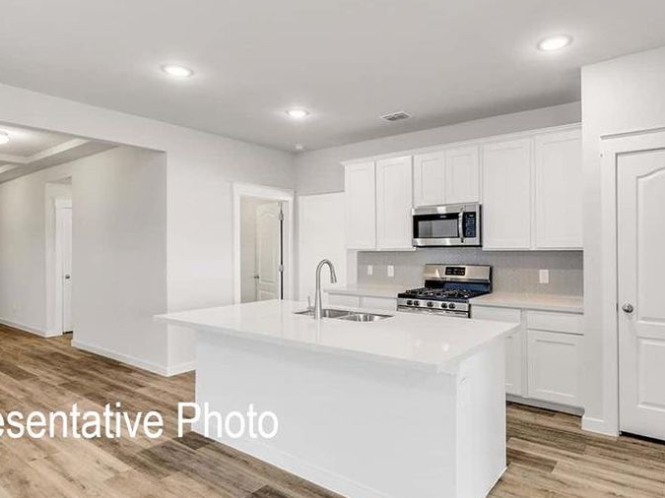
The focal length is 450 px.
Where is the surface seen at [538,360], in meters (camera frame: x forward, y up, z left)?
(3.44, -0.89, -1.65)

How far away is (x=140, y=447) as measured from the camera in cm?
313

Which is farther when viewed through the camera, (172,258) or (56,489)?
(172,258)

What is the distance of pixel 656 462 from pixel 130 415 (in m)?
3.76

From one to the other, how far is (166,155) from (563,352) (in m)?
4.24

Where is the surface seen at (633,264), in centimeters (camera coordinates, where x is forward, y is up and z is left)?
(288, -10, -205)

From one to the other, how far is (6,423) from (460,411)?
3.54 meters

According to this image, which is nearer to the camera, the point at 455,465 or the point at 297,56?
the point at 455,465

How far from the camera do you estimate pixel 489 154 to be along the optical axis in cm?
400

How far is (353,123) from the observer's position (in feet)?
15.5

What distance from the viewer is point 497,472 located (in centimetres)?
244

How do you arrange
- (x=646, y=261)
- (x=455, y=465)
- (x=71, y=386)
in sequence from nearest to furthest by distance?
(x=455, y=465) < (x=646, y=261) < (x=71, y=386)

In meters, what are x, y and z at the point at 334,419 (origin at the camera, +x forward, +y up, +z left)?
(2.46, -0.94, -0.02)

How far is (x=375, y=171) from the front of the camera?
16.0ft

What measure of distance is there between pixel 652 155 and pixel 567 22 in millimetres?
1057

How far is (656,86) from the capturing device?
2792mm

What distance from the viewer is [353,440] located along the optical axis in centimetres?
237

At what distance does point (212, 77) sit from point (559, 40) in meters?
2.48

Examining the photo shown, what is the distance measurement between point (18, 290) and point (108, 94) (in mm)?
5640

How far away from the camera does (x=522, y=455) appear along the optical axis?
8.99 feet

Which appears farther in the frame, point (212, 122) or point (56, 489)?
point (212, 122)

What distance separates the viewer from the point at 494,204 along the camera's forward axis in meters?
3.98

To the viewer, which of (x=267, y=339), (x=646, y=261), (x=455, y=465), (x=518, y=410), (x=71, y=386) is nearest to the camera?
(x=455, y=465)
